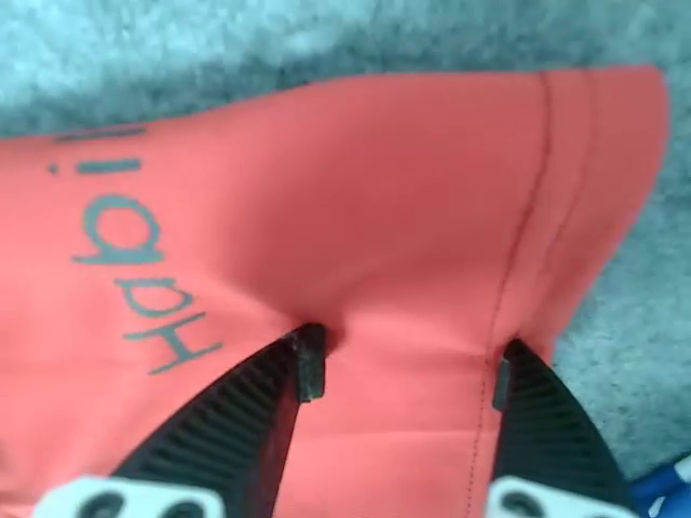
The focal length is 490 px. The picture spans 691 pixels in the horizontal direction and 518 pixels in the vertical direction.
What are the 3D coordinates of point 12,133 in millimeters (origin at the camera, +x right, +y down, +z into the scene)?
(-64, -24, 91)

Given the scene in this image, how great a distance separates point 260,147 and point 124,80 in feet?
0.082

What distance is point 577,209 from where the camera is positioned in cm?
9.1

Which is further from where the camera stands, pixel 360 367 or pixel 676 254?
pixel 360 367

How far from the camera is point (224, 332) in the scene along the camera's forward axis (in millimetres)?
119

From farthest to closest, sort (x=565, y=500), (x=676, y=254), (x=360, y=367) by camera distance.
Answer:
1. (x=360, y=367)
2. (x=676, y=254)
3. (x=565, y=500)

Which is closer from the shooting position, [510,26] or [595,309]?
[510,26]

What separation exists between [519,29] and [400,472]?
121 mm

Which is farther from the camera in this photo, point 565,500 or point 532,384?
point 532,384

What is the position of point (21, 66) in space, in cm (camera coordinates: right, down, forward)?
(-5.7, -3.3, 8.2)

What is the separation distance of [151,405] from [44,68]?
0.088m

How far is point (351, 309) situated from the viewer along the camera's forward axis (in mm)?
113

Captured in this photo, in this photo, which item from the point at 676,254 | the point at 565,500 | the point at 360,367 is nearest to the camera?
the point at 565,500

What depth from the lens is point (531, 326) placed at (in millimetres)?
109

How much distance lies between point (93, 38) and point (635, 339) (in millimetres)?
127

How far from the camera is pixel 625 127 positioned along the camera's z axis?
0.082 meters

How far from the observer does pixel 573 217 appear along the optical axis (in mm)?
92

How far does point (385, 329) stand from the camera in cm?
11.4

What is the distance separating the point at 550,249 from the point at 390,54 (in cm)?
4.9

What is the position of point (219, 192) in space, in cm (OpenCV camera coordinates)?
(-2.7, -1.3, 9.7)

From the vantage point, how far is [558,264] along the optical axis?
0.326ft

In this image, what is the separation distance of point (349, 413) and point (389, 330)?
1.27 inches

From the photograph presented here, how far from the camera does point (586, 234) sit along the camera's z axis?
0.095m
